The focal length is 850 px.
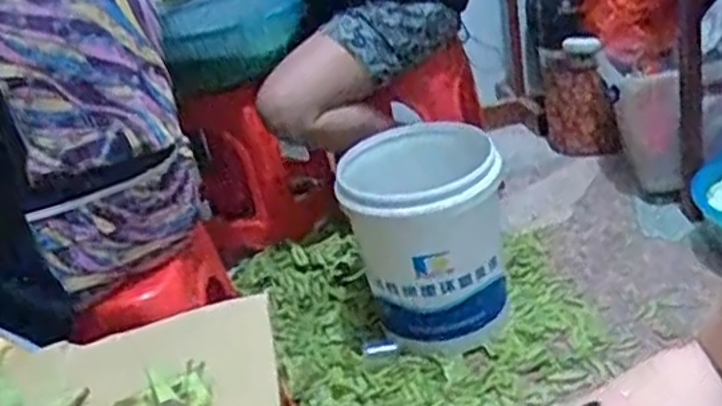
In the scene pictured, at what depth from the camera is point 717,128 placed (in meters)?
1.74

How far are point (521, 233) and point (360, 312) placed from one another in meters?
0.43

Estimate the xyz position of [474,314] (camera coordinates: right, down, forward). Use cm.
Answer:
(20.8, 20.5, 155.0)

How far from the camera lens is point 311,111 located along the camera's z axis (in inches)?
71.23

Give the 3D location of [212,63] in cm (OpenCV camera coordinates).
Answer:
(-27.3, -25.8, 161.3)

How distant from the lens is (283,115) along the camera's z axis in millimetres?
1752

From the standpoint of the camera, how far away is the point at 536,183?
7.095 feet

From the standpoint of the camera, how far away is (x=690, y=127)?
185.8 centimetres

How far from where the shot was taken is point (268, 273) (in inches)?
69.56

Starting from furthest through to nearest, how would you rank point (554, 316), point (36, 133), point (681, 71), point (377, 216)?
point (681, 71)
point (554, 316)
point (377, 216)
point (36, 133)

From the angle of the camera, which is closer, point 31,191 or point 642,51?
point 31,191

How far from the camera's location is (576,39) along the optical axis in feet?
6.93

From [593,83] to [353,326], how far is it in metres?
0.92

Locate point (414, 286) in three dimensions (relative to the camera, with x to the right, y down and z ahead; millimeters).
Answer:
(96, 149, 1511)

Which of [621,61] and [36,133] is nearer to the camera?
[36,133]

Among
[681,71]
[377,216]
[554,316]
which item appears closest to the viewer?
[377,216]

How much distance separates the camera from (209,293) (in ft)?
4.22

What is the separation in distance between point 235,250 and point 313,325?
392 millimetres

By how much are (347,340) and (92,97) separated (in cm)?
82.3

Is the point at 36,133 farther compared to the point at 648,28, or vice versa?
the point at 648,28

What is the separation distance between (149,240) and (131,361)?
679 mm

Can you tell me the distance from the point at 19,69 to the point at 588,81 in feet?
4.98

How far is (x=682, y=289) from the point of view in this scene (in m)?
1.61
